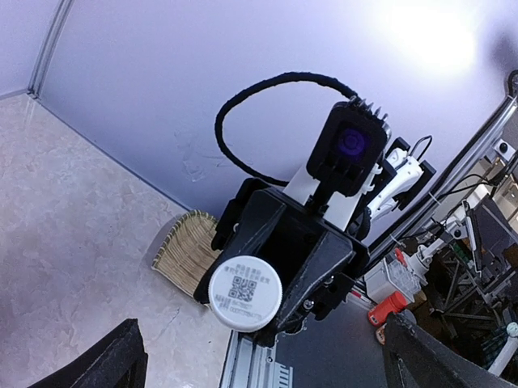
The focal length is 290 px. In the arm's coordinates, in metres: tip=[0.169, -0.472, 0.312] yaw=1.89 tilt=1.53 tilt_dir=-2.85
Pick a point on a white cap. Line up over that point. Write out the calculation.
White cap: pixel (245, 287)
Spot straight below the gripper: (263, 335)
Error right in the picture: about -0.014 m
Error up in the picture: about 0.010 m
Picture right, in the arm's axes = (cos(yaw), sin(yaw)) = (cos(1.89), sin(1.89)) = (-0.314, 0.949)
Picture up, in the arm's axes = (-sin(yaw), cos(yaw)) = (-0.949, -0.314)
Move = error right * picture right + error up * picture up = -0.014 * (-0.314, 0.949) + 0.010 * (-0.949, -0.314) = (-0.005, -0.016) m
Goal = tip + move = (0.169, -0.472) + (-0.005, -0.016) = (0.164, -0.488) m
Distance to move = sqrt((-0.005)^2 + (-0.016)^2) = 0.017 m
Lined up already (within 0.02 m)? 0.017 < 0.02, so yes
